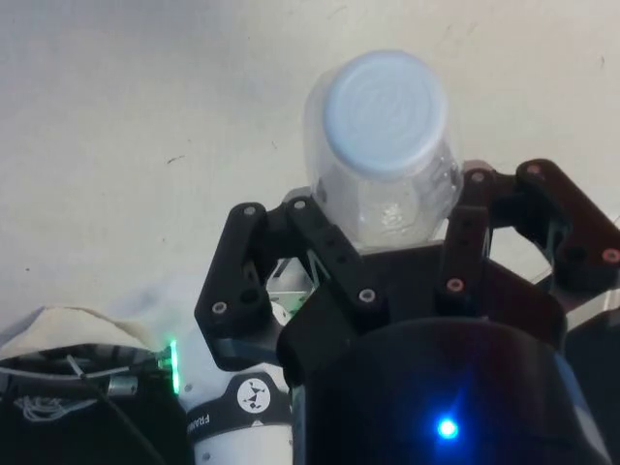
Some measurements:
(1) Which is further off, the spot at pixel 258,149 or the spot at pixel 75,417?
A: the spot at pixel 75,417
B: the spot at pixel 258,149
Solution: A: the spot at pixel 75,417
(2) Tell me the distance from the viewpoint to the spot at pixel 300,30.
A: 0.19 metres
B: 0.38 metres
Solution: B: 0.38 metres
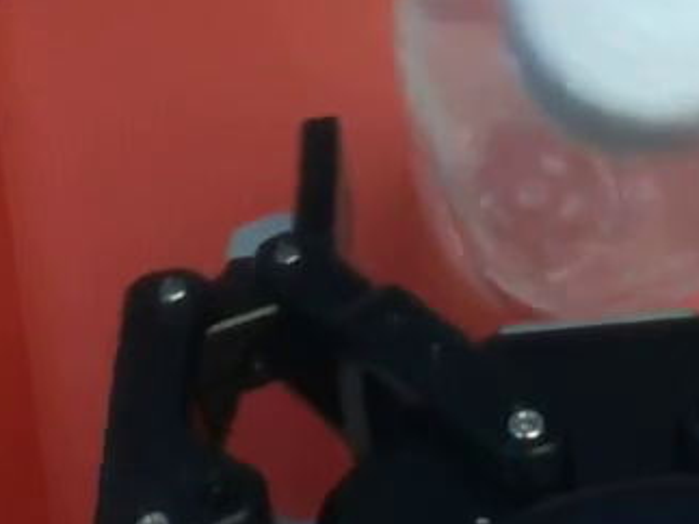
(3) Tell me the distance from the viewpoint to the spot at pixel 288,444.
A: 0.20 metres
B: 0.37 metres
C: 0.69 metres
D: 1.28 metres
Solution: B: 0.37 metres
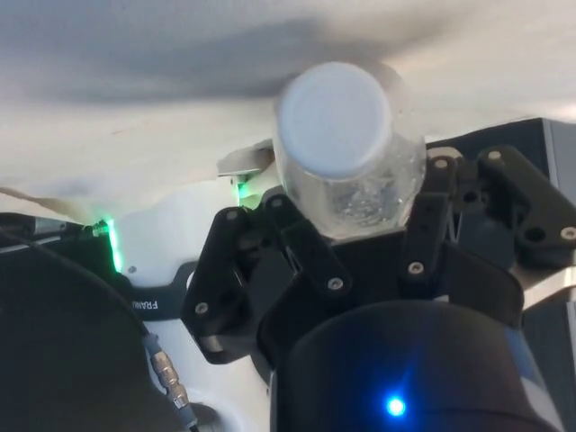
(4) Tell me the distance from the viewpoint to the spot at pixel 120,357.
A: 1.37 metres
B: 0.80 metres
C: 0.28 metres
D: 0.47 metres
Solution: B: 0.80 metres
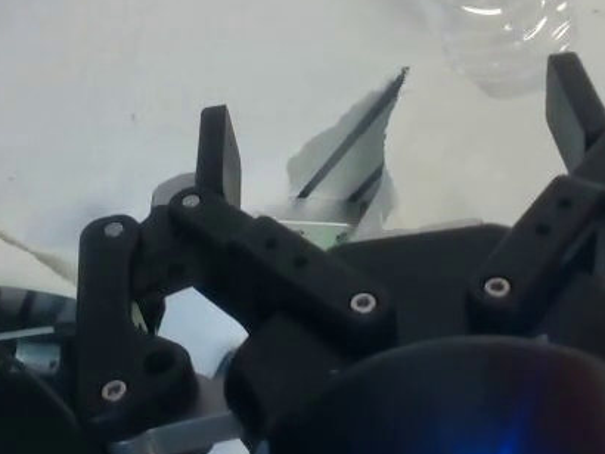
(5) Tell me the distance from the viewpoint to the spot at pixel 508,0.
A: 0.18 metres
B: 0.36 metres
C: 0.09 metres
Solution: B: 0.36 metres
